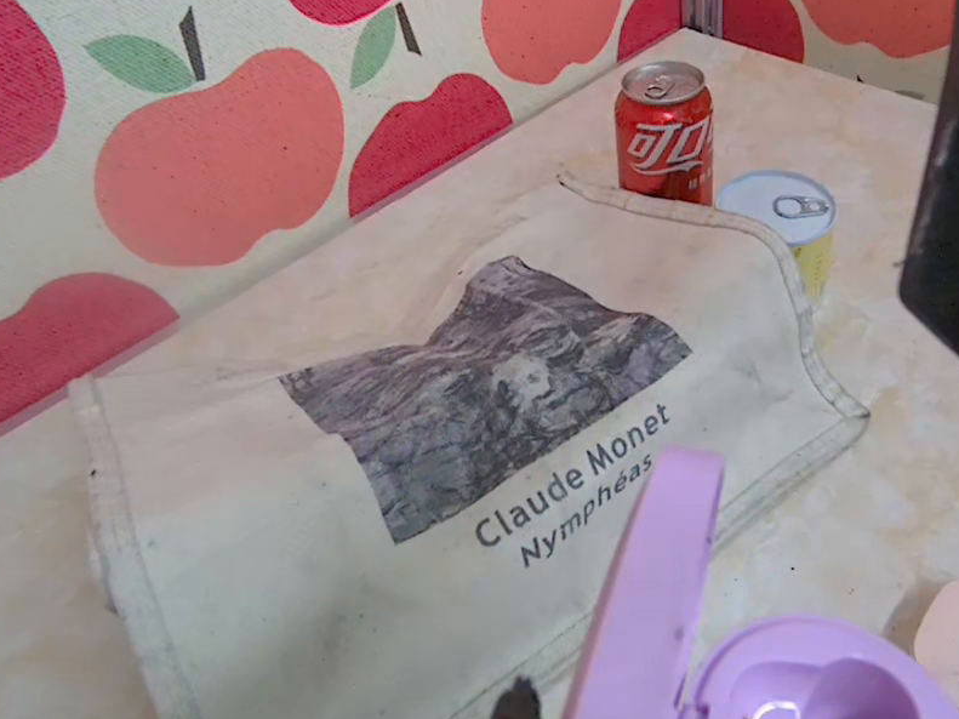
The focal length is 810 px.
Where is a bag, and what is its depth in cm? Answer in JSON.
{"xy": [306, 558], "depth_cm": 31.6}
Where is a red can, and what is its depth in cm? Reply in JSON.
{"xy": [663, 140], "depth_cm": 51.8}
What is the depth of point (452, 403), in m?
0.379
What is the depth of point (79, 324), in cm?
55.7
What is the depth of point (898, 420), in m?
0.455
